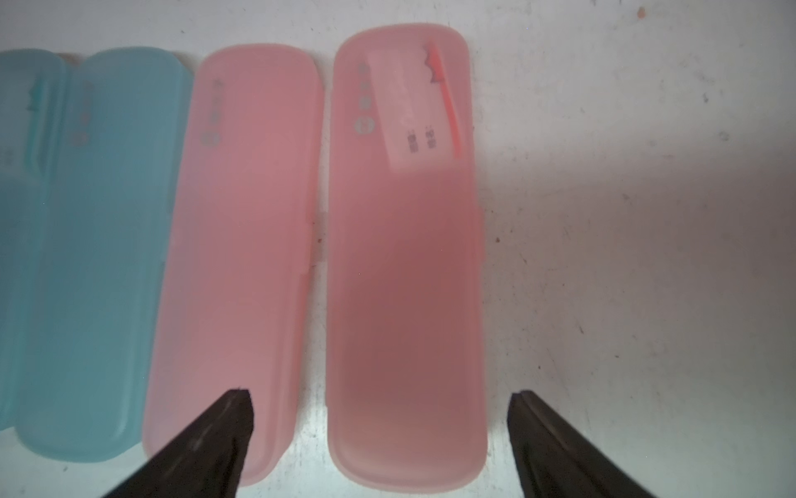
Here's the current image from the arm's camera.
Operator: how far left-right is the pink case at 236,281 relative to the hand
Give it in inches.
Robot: 3.2 to the left
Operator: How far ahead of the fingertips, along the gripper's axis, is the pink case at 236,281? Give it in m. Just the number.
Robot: 0.064
